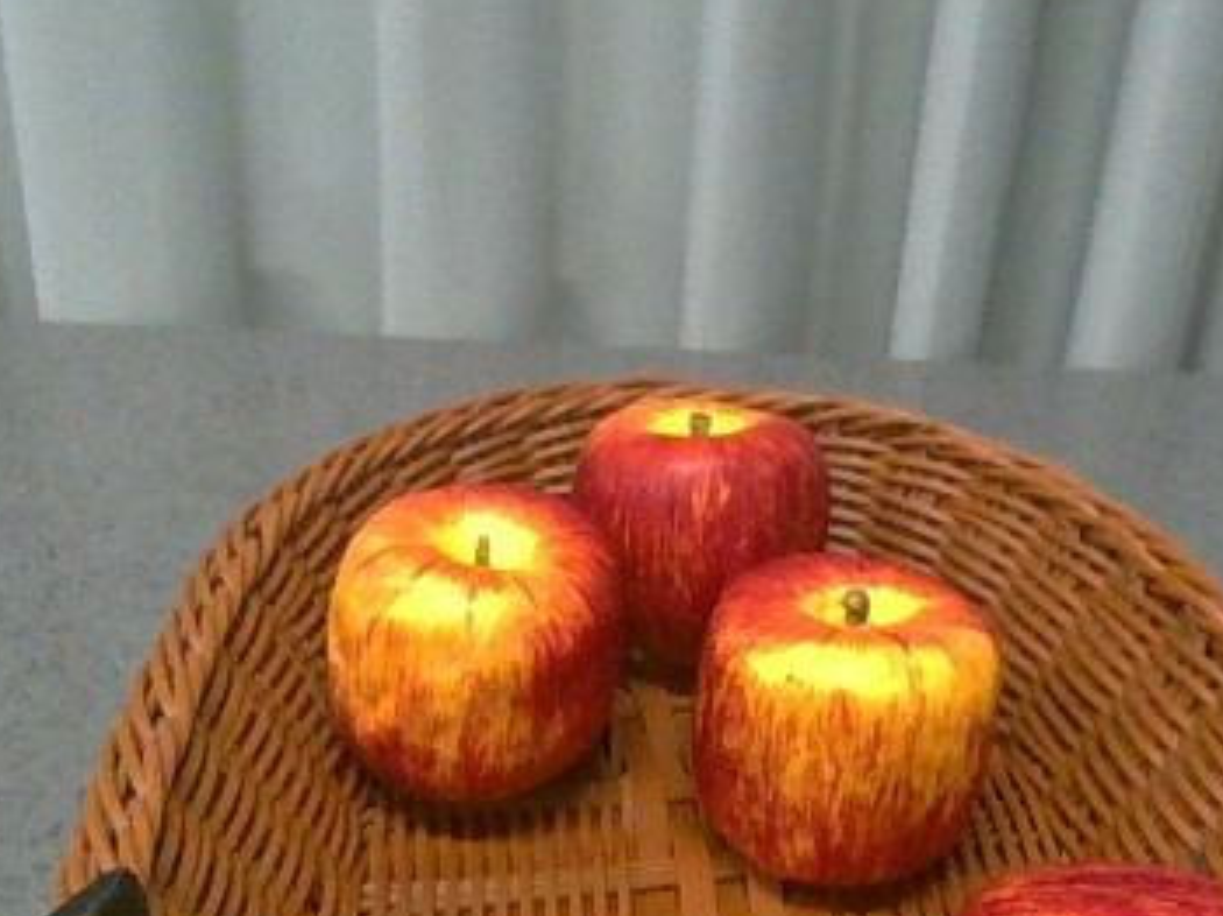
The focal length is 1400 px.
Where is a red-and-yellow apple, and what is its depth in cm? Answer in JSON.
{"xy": [476, 638], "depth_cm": 29.3}
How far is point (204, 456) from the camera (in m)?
0.527
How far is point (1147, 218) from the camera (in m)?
0.620
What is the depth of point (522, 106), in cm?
61.6
